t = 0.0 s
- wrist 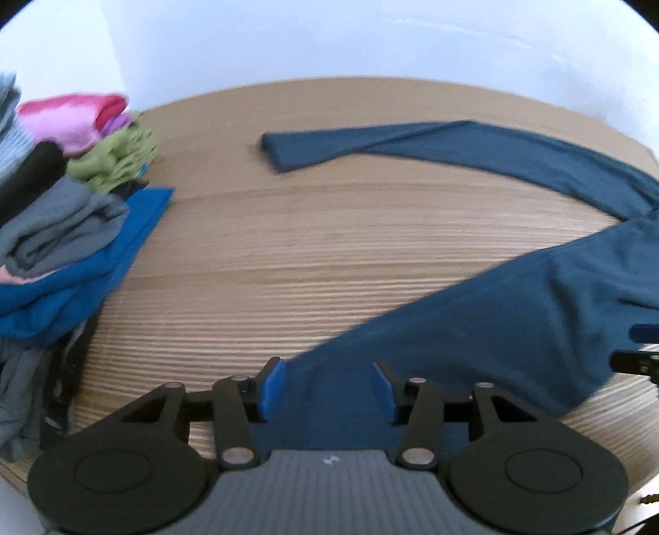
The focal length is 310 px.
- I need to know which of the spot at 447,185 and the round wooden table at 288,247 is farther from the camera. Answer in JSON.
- {"value": "spot at 447,185"}
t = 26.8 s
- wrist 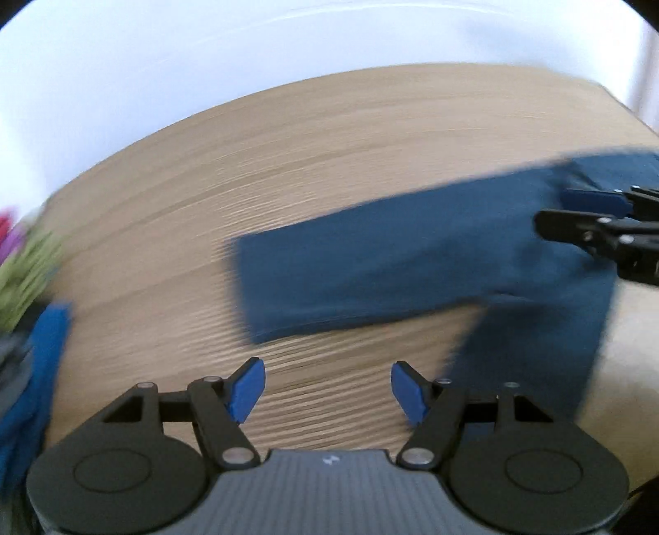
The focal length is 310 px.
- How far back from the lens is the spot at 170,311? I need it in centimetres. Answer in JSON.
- {"value_cm": 29.9}
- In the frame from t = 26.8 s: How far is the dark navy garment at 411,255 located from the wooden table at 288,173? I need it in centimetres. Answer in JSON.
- {"value_cm": 21.1}
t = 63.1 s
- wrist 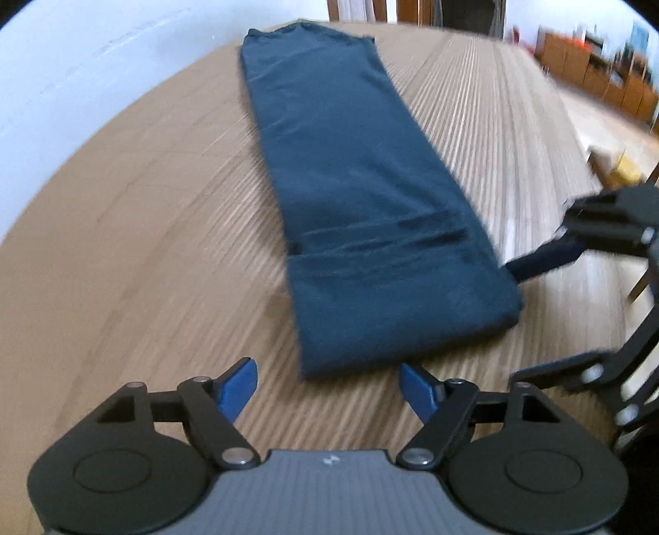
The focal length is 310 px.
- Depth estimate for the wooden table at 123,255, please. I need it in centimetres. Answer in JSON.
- {"value_cm": 21.9}
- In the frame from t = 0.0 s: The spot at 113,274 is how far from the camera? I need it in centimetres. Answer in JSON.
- {"value_cm": 27.9}
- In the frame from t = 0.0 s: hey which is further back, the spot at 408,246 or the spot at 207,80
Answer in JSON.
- {"value": "spot at 207,80"}
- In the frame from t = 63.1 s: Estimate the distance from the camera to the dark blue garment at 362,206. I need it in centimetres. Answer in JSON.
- {"value_cm": 21.0}
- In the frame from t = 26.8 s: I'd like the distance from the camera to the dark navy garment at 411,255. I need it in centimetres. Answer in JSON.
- {"value_cm": 29.0}
